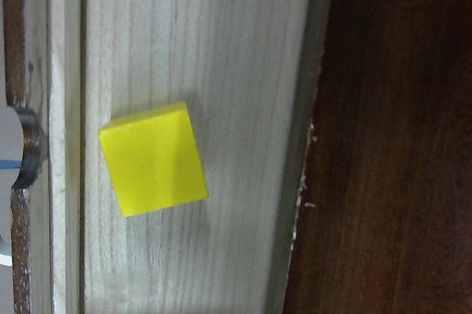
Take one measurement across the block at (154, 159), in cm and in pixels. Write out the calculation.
Physical size ≈ 4.9 cm
Endpoints: (109, 171), (197, 149)
Size in the image = √((197 - 109)² + (171 - 149)²) = 91 px
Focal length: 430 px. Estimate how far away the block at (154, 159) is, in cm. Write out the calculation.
Distance = focal length · physical size / size in the image = 430 · 4.9 / 91 = 23.2 cm
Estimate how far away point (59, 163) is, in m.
0.23
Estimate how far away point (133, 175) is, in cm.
23.2
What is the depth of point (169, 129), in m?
0.23
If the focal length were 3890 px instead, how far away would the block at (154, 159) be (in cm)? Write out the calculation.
Distance = focal length · physical size / size in the image = 3890 · 4.9 / 91 = 209.5 cm
